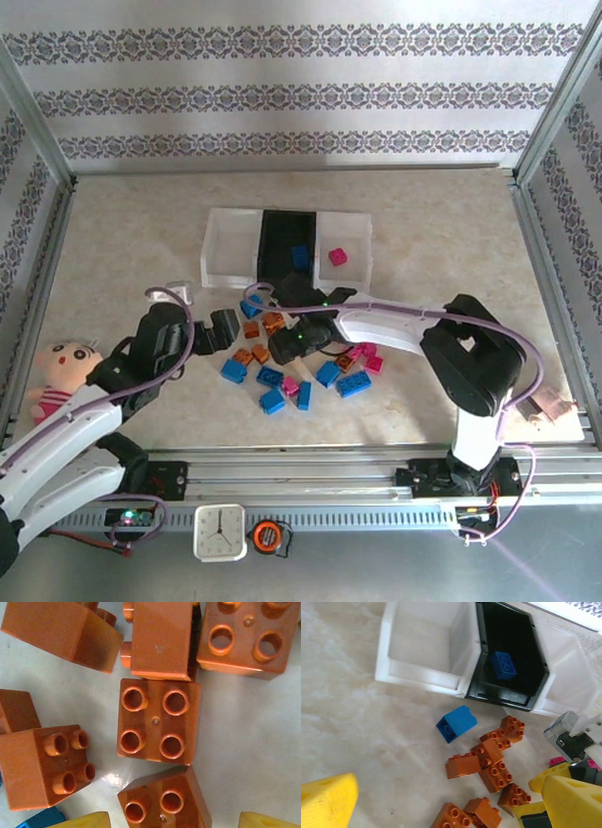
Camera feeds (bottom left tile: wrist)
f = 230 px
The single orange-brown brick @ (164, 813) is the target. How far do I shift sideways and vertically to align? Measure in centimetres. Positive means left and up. (0.4, 0.5)
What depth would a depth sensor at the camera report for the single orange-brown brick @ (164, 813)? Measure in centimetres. 9.2
